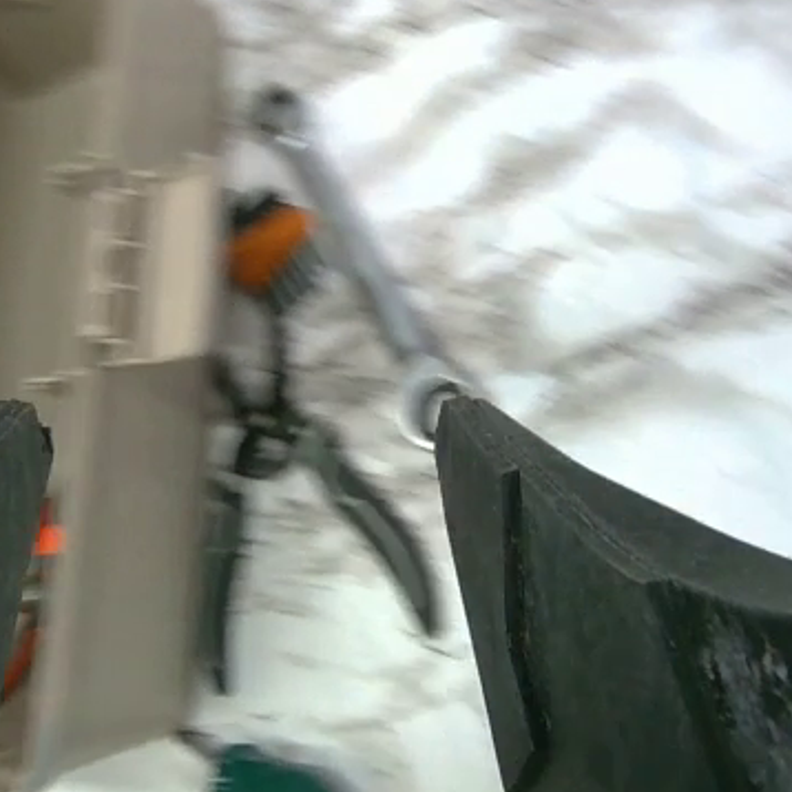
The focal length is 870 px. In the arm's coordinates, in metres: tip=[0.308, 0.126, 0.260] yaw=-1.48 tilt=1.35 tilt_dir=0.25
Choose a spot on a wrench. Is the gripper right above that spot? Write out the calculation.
Wrench: pixel (434, 379)
Going straight down, the gripper lands at: (615, 569)
Offset right in the picture ≈ -0.060 m
Offset up in the picture ≈ 0.086 m
Picture right, in the arm's axes = (cos(yaw), sin(yaw)) = (cos(-1.48), sin(-1.48)) = (0.091, -0.996)
Picture up, in the arm's axes = (-sin(yaw), cos(yaw)) = (0.996, 0.091)
Move = offset right × picture right + offset up × picture up = -0.060 × (0.091, -0.996) + 0.086 × (0.996, 0.091) = (0.080, 0.068) m
Target = tip + move = (0.308, 0.126) + (0.080, 0.068) = (0.388, 0.194) m
Length of the move = √(0.080² + 0.068²) = 0.105 m
Lined up (within 0.02 m)? 0.105 ≥ 0.02, so no
